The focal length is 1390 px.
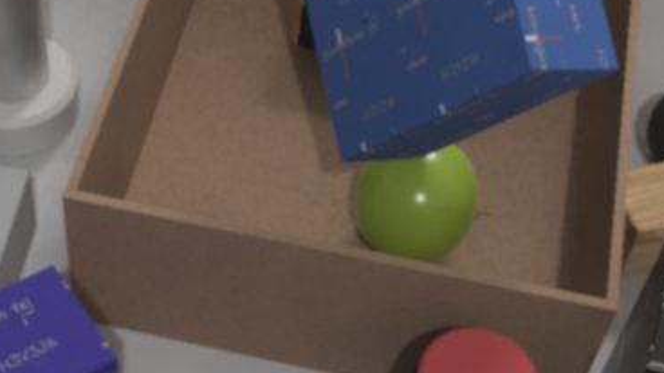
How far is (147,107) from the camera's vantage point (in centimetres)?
90.8

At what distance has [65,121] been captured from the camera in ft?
2.99

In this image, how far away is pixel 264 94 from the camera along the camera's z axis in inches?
37.85

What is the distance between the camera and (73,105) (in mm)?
913

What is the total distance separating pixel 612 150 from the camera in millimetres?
826

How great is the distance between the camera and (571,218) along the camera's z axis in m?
0.92

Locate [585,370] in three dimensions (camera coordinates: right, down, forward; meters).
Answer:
(0.140, 0.102, 0.777)

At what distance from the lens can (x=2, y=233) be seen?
0.80 meters

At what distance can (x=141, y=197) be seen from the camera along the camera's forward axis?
35.24 inches

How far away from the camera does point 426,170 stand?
0.83 meters
